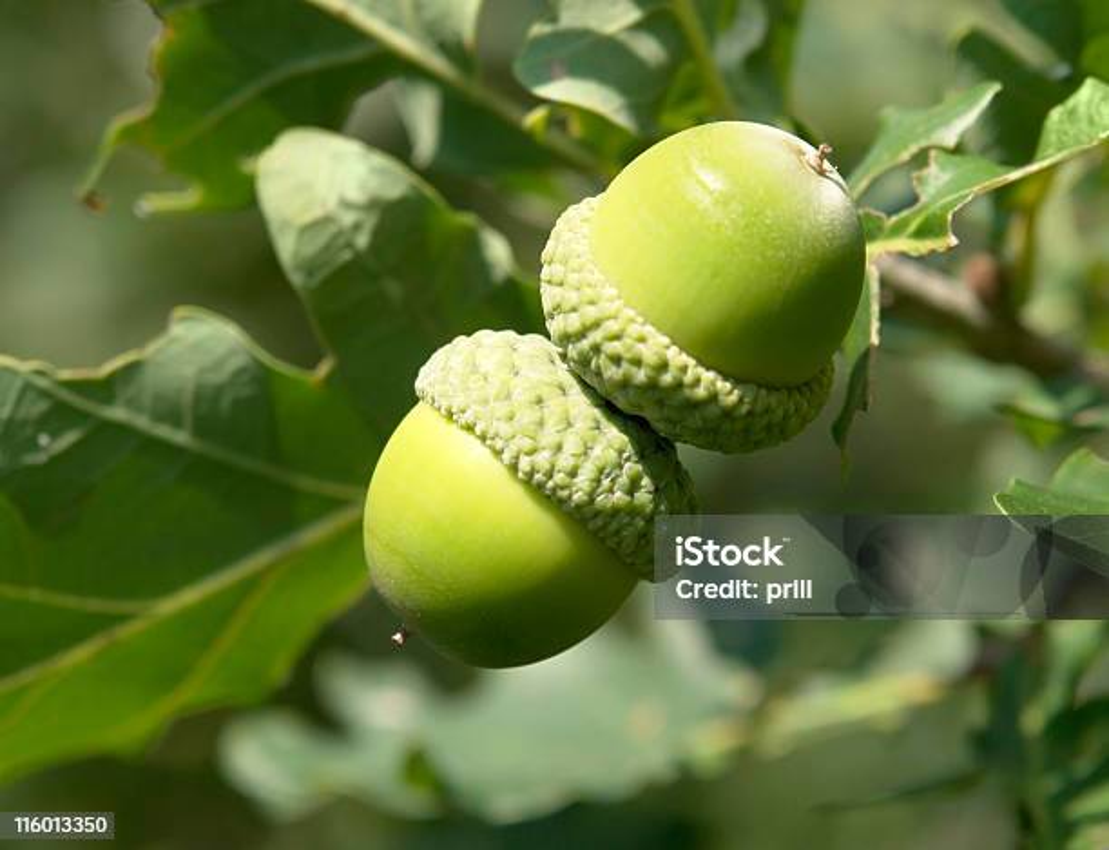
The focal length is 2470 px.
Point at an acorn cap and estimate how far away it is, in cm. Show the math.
Location: (656, 357)
Opposite edges: (540, 278), (783, 441)
Span in the image = √((783 − 540)² + (441 − 278)²) = 293 px
True span ≈ 1.8 cm
Distance = focal length × true span ÷ span in the image = 2470 × 1.8 ÷ 293 = 15.2 cm
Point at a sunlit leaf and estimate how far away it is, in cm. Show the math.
Location: (381, 263)
Opposite edges: (279, 140), (443, 343)
Span in the image = √((443 − 279)² + (343 − 140)²) = 261 px
True span ≈ 1.9 cm
Distance = focal length × true span ÷ span in the image = 2470 × 1.9 ÷ 261 = 18.0 cm
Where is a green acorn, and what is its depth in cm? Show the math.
Location: (513, 502)
Opposite edges: (473, 662), (553, 347)
Span in the image = √((553 − 473)² + (662 − 347)²) = 325 px
True span ≈ 2.0 cm
Distance = focal length × true span ÷ span in the image = 2470 × 2.0 ÷ 325 = 15.2 cm
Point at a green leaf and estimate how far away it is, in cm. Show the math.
Location: (501, 731)
Opposite edges: (225, 763), (747, 698)
Span in the image = √((747 − 225)² + (763 − 698)²) = 526 px
True span ≈ 5.4 cm
Distance = focal length × true span ÷ span in the image = 2470 × 5.4 ÷ 526 = 25.4 cm
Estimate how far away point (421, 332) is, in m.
0.181
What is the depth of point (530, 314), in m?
0.182
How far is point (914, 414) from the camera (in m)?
0.339
